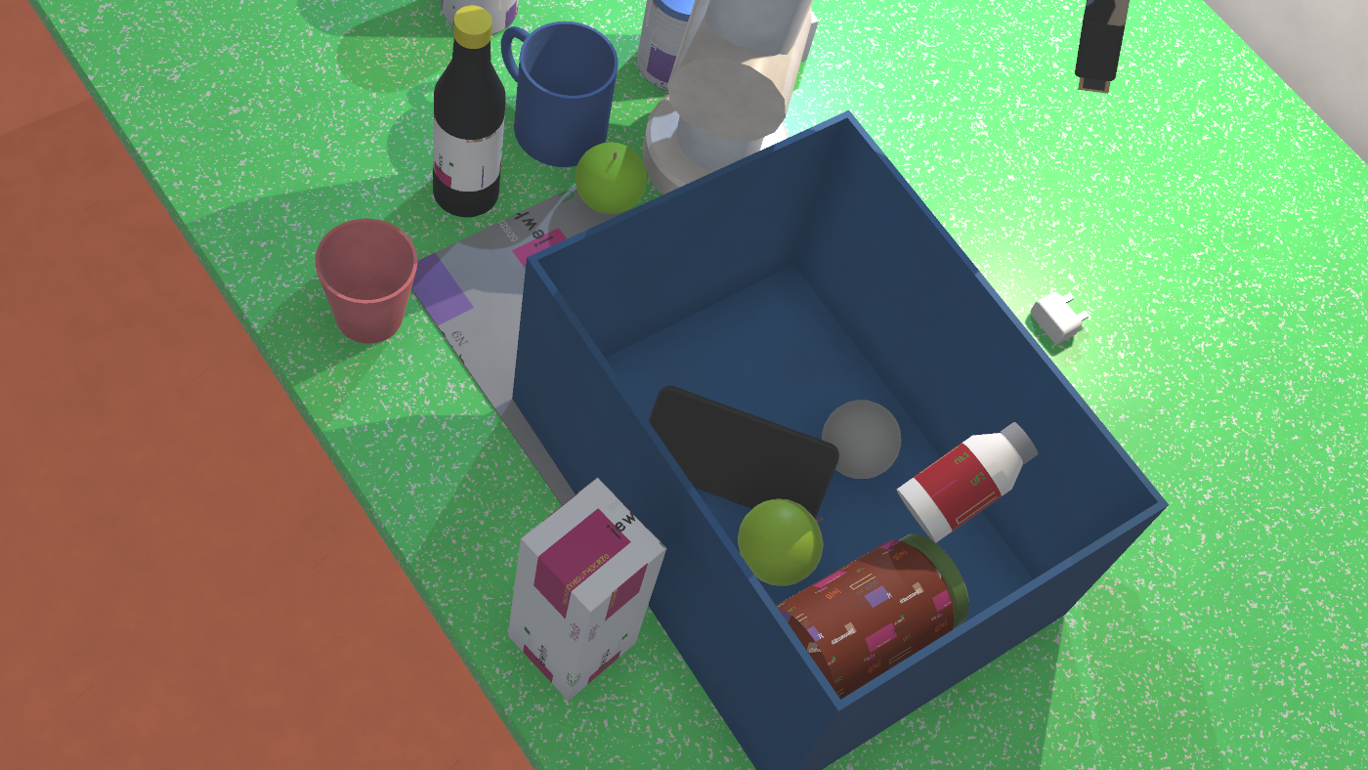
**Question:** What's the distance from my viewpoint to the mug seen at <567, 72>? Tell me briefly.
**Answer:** 1.54m from the camera.

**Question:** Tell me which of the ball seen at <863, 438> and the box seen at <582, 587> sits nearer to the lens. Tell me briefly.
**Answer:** Closer: the box

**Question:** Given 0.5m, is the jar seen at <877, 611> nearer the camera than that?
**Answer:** No.

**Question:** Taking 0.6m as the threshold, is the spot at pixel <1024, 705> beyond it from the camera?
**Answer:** Yes.

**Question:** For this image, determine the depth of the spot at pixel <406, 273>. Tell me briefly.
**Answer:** Approximately 1.39m.

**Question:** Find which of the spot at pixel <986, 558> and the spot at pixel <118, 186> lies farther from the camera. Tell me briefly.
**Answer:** I think the spot at pixel <118, 186>.

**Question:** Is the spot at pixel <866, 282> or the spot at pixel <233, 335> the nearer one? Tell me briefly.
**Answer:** It's the spot at pixel <866, 282>.

